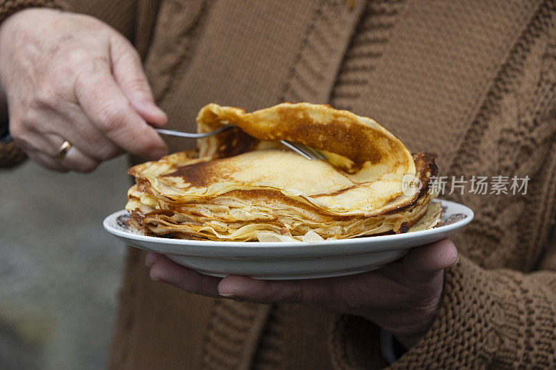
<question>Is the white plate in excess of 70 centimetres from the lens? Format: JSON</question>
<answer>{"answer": false}</answer>
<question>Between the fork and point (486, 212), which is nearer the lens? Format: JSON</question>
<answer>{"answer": "fork"}</answer>
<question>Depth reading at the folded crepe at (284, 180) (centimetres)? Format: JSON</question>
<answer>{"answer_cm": 45.1}</answer>
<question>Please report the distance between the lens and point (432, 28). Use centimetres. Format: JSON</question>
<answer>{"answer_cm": 60.6}</answer>
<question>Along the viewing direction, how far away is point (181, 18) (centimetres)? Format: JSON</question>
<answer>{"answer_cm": 67.8}</answer>
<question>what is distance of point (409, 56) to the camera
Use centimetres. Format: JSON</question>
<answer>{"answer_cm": 60.7}</answer>
